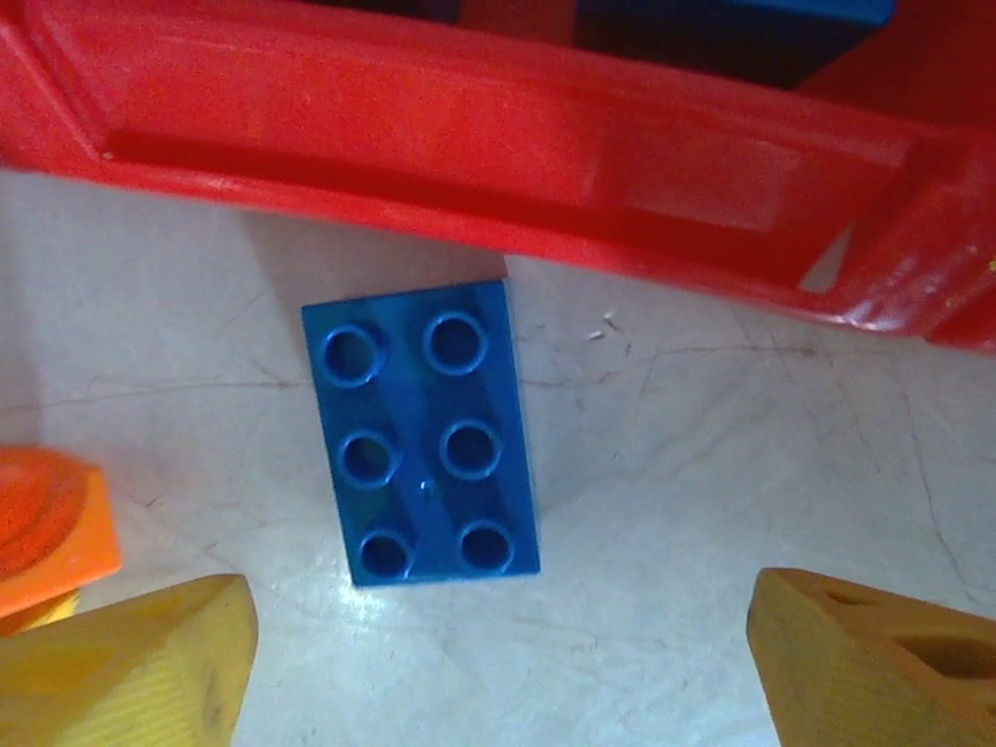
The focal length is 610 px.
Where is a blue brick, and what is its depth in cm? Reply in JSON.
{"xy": [424, 433], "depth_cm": 9.4}
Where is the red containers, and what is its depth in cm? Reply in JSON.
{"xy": [467, 142], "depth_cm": 6.7}
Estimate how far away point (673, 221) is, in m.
0.070
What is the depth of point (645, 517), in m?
0.115
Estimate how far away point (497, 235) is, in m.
0.076
